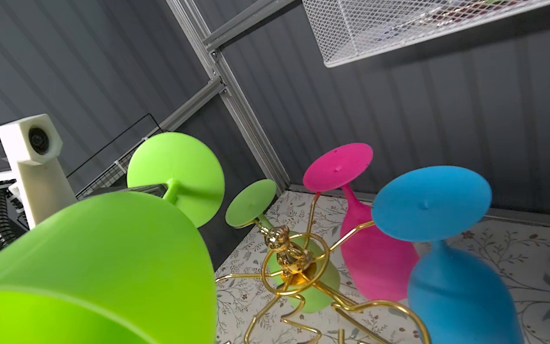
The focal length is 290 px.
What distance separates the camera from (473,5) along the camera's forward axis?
350mm

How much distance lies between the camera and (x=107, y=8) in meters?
0.65

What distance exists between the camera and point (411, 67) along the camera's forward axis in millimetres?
541

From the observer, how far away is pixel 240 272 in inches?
29.64

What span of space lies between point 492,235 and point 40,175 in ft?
2.10

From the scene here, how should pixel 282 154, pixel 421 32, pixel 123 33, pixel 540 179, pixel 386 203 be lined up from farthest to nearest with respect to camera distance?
pixel 282 154 > pixel 123 33 > pixel 540 179 > pixel 421 32 > pixel 386 203

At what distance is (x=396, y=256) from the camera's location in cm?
35.0

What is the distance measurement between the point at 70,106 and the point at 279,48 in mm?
481

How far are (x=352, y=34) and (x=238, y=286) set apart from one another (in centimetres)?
56.3

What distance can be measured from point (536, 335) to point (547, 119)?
26.9 cm

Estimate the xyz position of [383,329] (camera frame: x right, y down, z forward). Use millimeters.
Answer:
(171, 241, 493)

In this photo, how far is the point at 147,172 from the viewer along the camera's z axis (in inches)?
8.14

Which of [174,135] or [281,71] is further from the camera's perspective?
[281,71]

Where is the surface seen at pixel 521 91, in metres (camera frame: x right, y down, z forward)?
(0.330, -0.099, 0.474)

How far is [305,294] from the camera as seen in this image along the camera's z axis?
32.4cm

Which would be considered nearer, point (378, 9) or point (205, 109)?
point (378, 9)

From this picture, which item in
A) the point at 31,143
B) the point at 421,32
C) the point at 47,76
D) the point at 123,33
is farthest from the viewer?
the point at 123,33

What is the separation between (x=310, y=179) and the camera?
0.34m

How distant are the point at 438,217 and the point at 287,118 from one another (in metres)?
0.62

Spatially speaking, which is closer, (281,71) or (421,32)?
(421,32)

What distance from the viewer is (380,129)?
2.154 feet

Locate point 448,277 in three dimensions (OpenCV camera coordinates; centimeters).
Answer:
(13.9, 8.2, 26.2)

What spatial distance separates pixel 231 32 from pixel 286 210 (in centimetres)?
46.3
